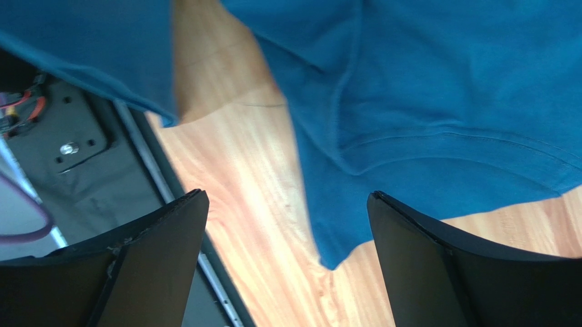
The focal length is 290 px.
1. left or right for the teal cloth seen at (444, 102)
right
2. Tell me the along-axis distance from the gripper's tips to the teal cloth seen at (444, 102). Answer in millimeters. Roughly is fine. Digits only.
82
